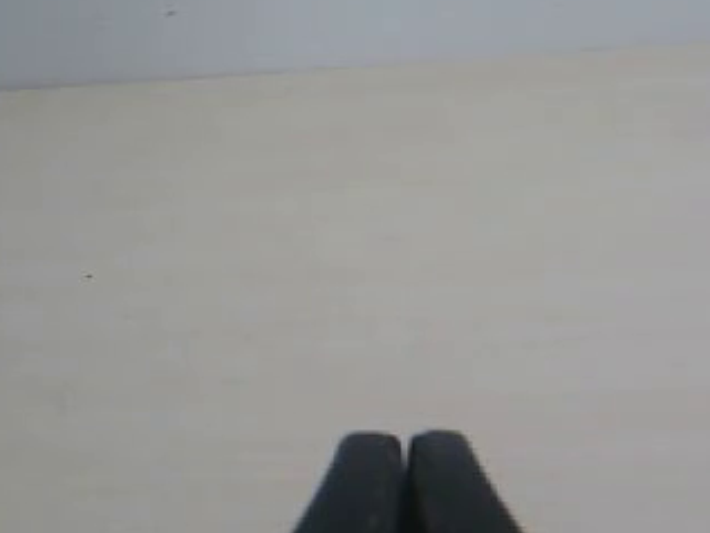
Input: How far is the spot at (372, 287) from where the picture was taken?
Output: 476 mm
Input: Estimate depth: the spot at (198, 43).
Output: 656 mm
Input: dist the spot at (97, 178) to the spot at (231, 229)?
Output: 97 mm
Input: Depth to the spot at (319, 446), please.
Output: 398 mm
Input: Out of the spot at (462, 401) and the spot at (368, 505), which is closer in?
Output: the spot at (368, 505)
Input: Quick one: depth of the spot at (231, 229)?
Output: 524 mm
